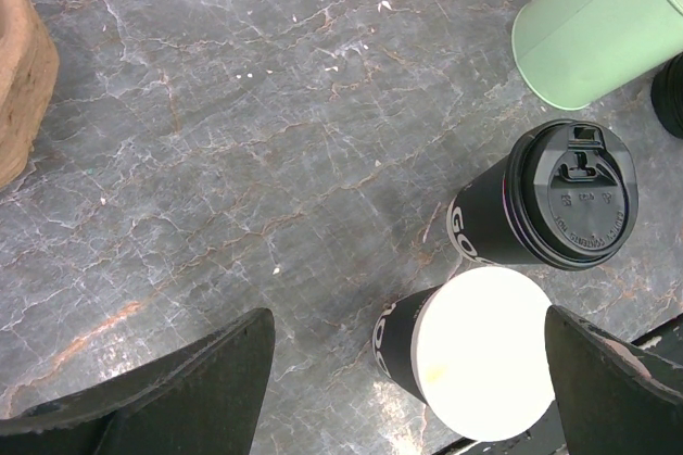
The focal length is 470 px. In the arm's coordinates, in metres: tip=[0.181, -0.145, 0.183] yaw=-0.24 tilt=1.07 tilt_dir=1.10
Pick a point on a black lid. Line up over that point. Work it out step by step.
Black lid: at (577, 174)
Spot straight below the gripper: (306, 324)
Error right in the picture ~ 0.129 m
Error up in the picture ~ 0.082 m
Picture right, in the arm's axes = (cos(yaw), sin(yaw)) = (cos(-0.24), sin(-0.24)) = (0.971, -0.238)
Picture up, in the arm's axes = (-sin(yaw), cos(yaw)) = (0.238, 0.971)
Move = error right * picture right + error up * picture up = 0.129 * (0.971, -0.238) + 0.082 * (0.238, 0.971) = (0.145, 0.049) m
New position = tip + move = (0.181, -0.145) + (0.145, 0.049) = (0.326, -0.096) m
Length of the move = sqrt(0.145**2 + 0.049**2) = 0.153 m
Lined up already (within 0.02 m)? 0.153 >= 0.02, so no
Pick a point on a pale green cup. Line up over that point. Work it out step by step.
Pale green cup: at (590, 41)
Spot straight below the gripper: (306, 324)
Error right in the picture ~ 0.188 m
Error up in the picture ~ 0.204 m
Picture right, in the arm's axes = (cos(yaw), sin(yaw)) = (cos(-0.24), sin(-0.24)) = (0.971, -0.238)
Picture up, in the arm's axes = (-sin(yaw), cos(yaw)) = (0.238, 0.971)
Move = error right * picture right + error up * picture up = 0.188 * (0.971, -0.238) + 0.204 * (0.238, 0.971) = (0.231, 0.153) m
New position = tip + move = (0.181, -0.145) + (0.231, 0.153) = (0.412, 0.008) m
Length of the move = sqrt(0.231**2 + 0.153**2) = 0.277 m
Lined up already (within 0.02 m)? 0.277 >= 0.02, so no
